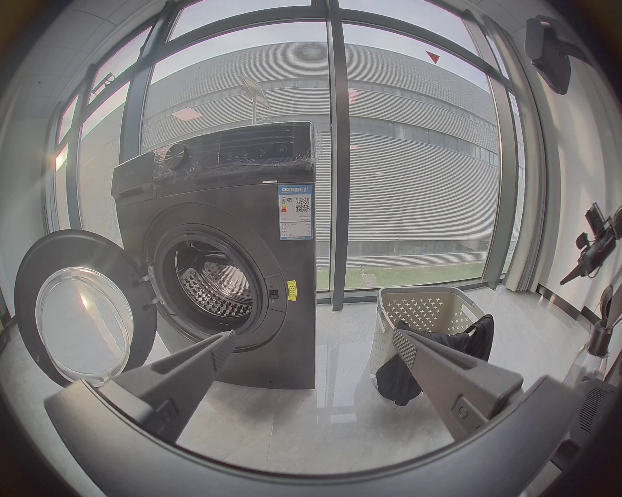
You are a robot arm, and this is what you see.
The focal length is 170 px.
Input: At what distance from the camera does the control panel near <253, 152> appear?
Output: Approximately 0.285 m
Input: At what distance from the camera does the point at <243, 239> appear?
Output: Approximately 0.353 m
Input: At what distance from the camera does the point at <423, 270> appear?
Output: Approximately 1.134 m
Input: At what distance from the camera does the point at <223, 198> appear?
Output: Approximately 0.318 m
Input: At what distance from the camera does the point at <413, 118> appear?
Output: Approximately 0.768 m
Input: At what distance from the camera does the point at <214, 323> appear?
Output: Approximately 0.481 m
